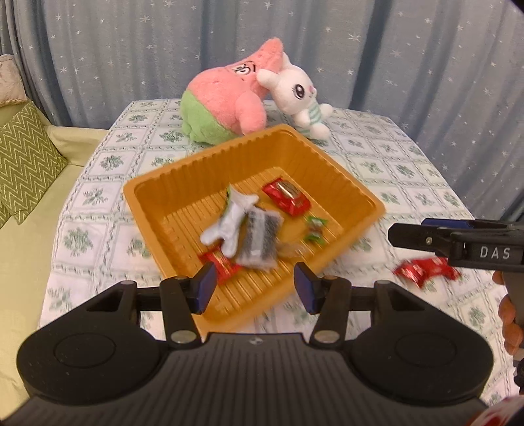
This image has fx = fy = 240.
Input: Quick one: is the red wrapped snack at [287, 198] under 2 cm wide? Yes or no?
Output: no
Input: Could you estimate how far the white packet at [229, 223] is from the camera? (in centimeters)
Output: It's 29.7 cm away.
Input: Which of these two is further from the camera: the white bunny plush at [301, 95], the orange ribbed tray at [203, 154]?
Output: I'd go with the white bunny plush.
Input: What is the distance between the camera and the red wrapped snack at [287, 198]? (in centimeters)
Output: Around 33.3 cm.
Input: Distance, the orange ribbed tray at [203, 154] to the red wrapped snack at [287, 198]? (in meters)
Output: Best guess: 0.128 m.
